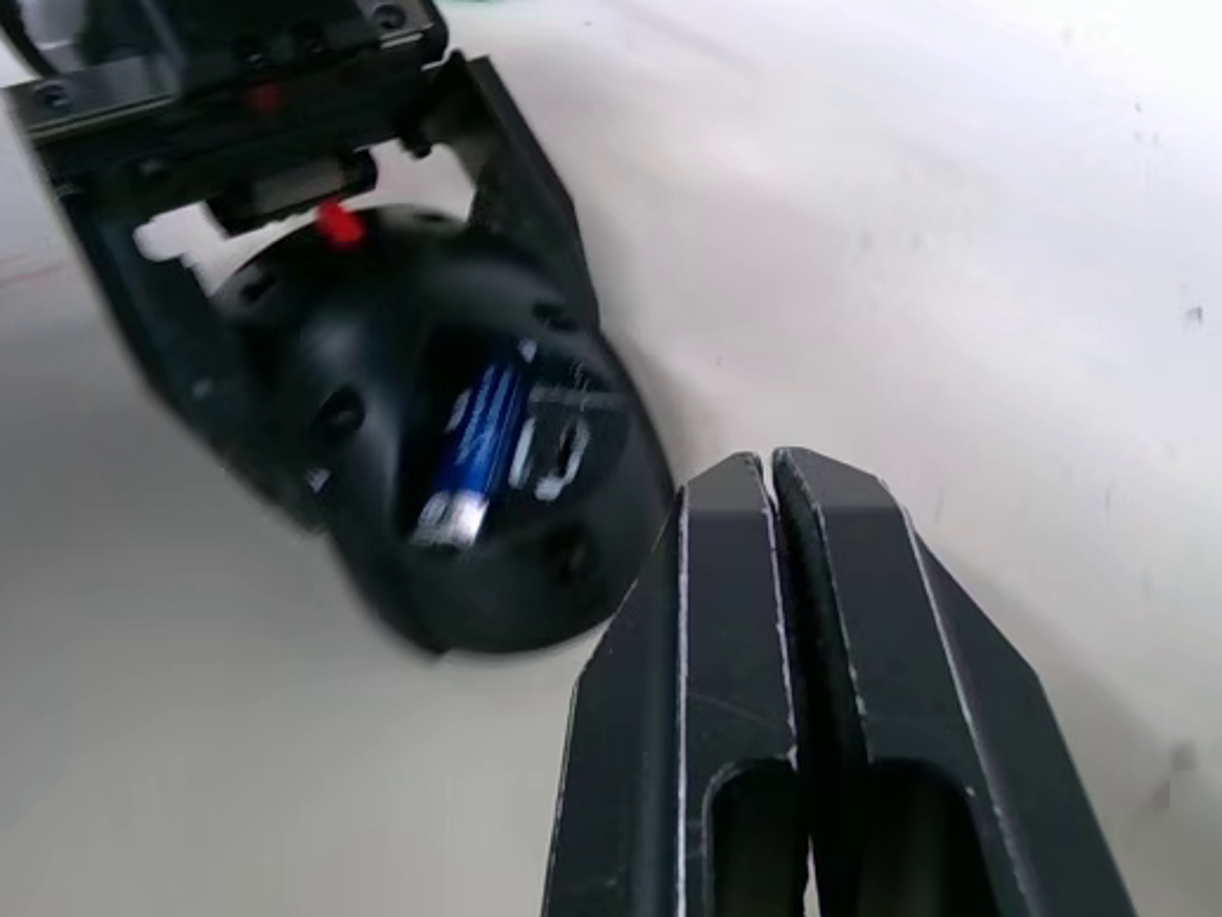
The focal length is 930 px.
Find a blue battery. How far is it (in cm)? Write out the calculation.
Pixel: (481, 431)
Opposite edges: (443, 432), (508, 454)
Apparent size = sqrt((508 - 443)^2 + (454 - 432)^2) = 69 px
Physical size ≈ 1.1 cm
Distance = focal length * physical size / apparent size = 930 * 1.1 / 69 = 14.8 cm
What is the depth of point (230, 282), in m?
0.181
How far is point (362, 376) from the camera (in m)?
0.155
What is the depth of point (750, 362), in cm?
19.8
